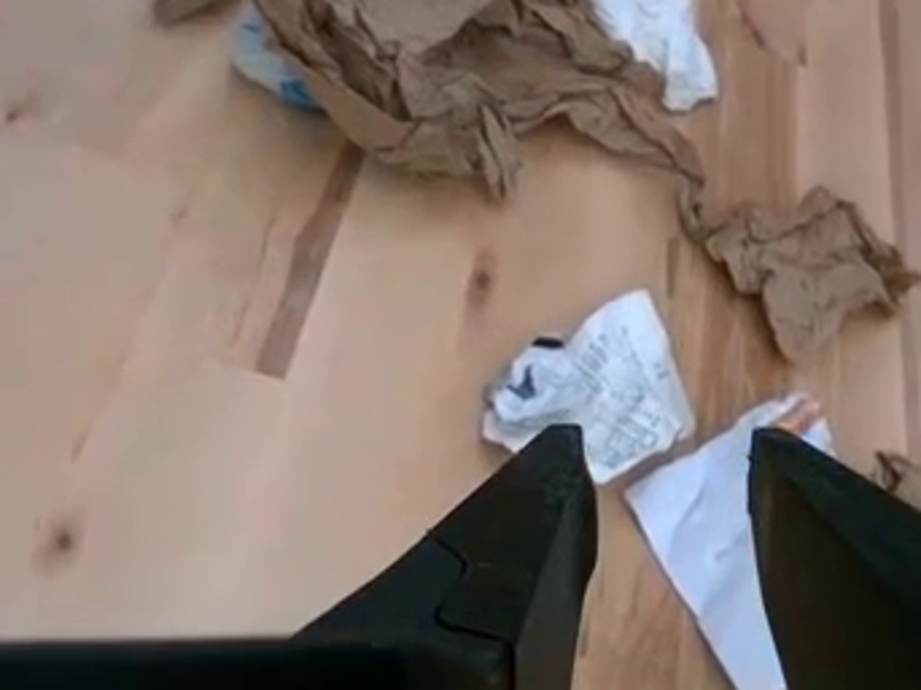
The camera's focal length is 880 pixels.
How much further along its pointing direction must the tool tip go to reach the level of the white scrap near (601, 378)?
6.5 in more.
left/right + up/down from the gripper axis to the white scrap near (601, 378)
Go 0.3 in left and 2.3 in down.
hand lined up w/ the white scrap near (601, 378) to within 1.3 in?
no
